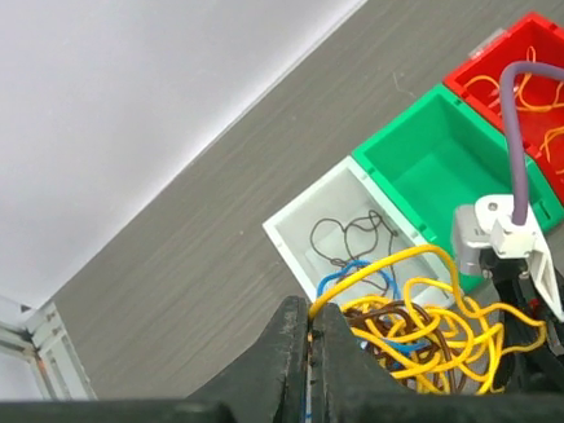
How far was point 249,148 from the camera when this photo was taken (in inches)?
30.45

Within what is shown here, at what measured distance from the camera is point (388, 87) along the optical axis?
2.338 feet

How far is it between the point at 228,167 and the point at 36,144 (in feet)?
0.78

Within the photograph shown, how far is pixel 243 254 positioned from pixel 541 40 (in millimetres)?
410

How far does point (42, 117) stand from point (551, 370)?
0.61m

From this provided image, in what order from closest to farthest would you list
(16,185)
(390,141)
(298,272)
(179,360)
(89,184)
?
(298,272) → (390,141) → (179,360) → (16,185) → (89,184)

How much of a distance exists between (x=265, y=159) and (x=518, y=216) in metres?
0.49

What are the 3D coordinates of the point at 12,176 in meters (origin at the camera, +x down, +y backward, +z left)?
(-0.041, -0.699, 0.326)

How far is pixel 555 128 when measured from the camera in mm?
576

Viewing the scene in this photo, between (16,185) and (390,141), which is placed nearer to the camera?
(390,141)

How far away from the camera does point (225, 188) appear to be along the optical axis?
76.0cm

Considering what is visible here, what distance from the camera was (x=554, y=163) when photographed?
560 millimetres

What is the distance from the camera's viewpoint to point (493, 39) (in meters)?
0.57

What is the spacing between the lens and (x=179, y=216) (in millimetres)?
774

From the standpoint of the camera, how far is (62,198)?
752 millimetres

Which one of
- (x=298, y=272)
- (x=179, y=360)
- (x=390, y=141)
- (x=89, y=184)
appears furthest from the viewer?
(x=89, y=184)

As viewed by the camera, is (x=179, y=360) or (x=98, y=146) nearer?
(x=179, y=360)

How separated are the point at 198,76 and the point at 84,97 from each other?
148 mm

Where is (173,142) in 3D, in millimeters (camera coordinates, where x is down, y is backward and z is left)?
(-94, -794, 149)

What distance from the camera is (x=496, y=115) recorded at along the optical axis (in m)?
0.54

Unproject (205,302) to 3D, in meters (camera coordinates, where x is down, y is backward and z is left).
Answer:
(0.112, -0.687, 0.093)

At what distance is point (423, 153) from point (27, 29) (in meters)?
0.45

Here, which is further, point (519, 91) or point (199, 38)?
point (199, 38)
